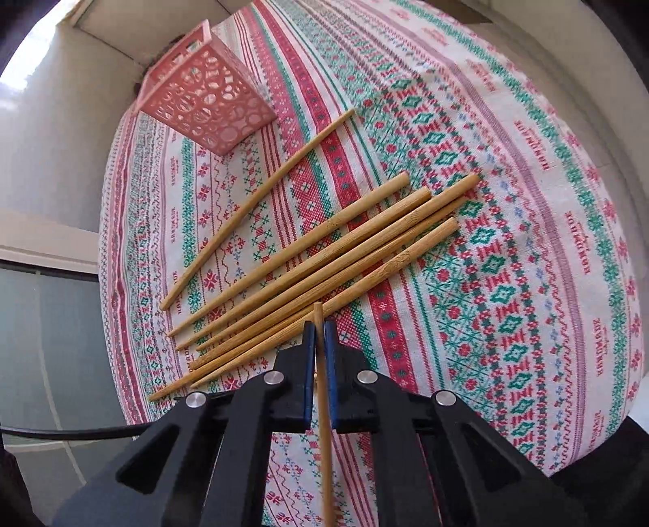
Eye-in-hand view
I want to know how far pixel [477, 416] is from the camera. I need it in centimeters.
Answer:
5.6 centimeters
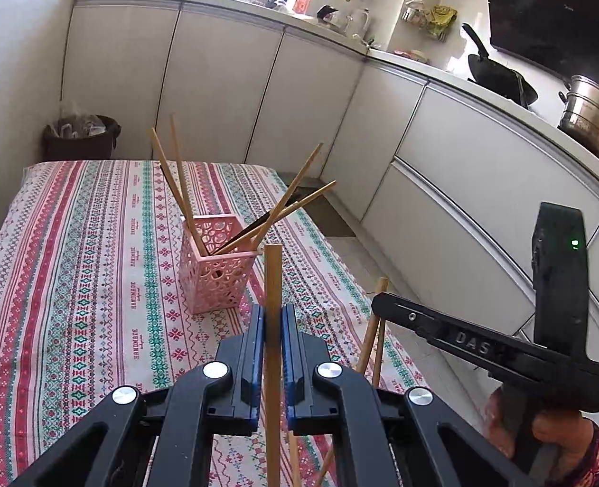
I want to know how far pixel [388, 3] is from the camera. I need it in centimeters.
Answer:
120.8 centimeters
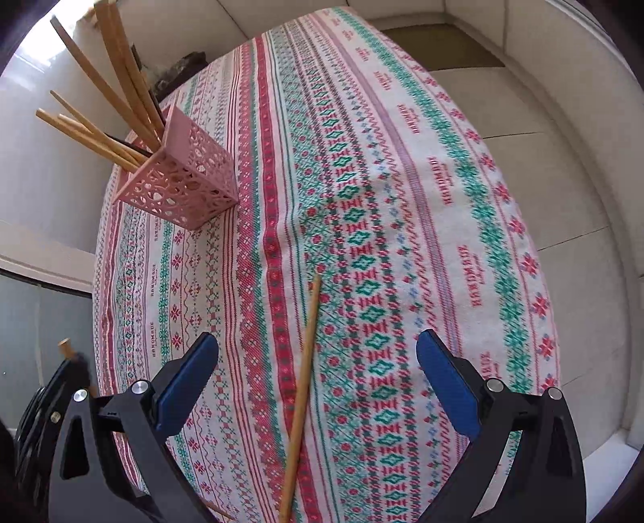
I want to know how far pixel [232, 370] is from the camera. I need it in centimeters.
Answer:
18.4 centimeters
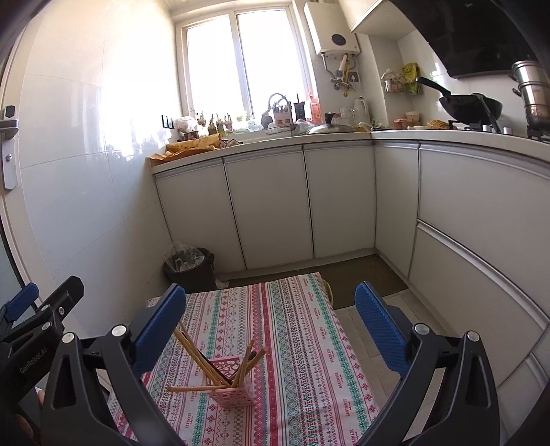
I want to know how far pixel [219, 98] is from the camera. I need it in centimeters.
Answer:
145.8 centimeters
